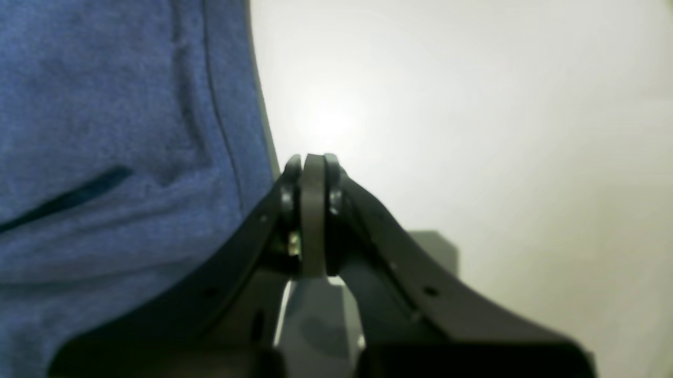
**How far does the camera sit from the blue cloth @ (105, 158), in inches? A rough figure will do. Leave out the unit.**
5

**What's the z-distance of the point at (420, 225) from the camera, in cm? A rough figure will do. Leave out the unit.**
12

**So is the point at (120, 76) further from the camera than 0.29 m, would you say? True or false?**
False

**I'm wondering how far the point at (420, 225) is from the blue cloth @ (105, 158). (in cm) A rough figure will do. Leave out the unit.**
14

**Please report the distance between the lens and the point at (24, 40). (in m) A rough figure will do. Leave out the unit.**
0.12

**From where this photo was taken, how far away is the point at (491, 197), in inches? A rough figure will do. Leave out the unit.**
5

